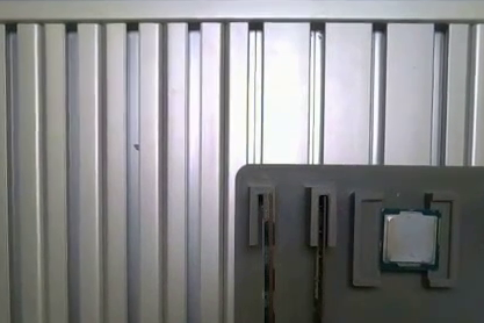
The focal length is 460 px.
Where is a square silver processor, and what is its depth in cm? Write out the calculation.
Pixel: (411, 230)
Endpoints: (409, 267), (411, 210)
Apparent span = sqrt((411 - 409)**2 + (267 - 210)**2) = 57 px
True span ~ 3.5 cm
Depth = focal length * true span / apparent span = 460 * 3.5 / 57 = 28.2 cm
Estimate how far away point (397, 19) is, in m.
0.288
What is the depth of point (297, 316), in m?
0.293
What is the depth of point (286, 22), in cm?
29.0
